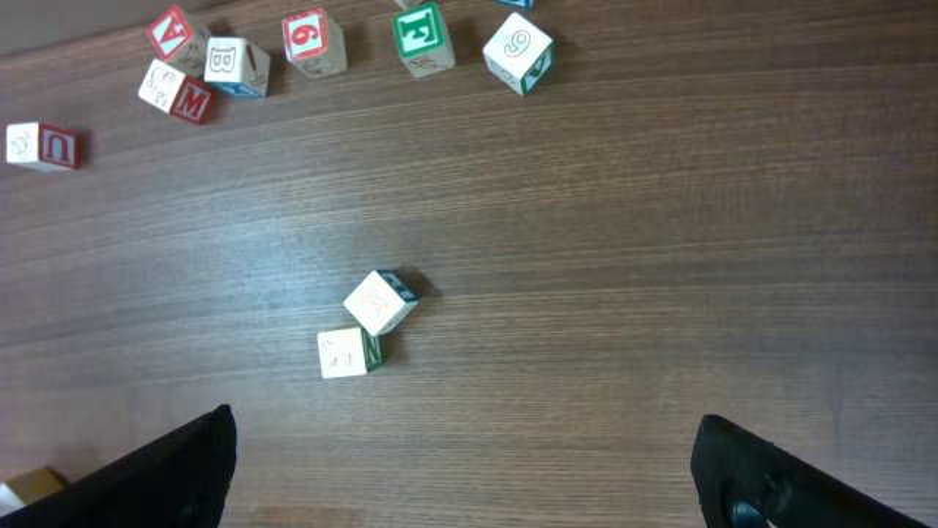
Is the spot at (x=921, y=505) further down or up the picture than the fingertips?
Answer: In the picture, the spot at (x=921, y=505) appears further down.
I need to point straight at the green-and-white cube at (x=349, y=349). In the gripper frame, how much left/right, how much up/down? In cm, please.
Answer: Aligning the claw with the green-and-white cube at (x=349, y=349) in the tool frame takes 7.3 cm left and 10.1 cm down.
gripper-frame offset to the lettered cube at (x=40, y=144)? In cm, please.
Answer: It's 32.0 cm left, 0.5 cm up and 28.4 cm forward.
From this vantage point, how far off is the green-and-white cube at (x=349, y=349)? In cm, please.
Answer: Approximately 29.7 cm.
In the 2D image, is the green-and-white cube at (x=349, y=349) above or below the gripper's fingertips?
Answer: In the 2D image, the green-and-white cube at (x=349, y=349) is above the gripper's fingertips.
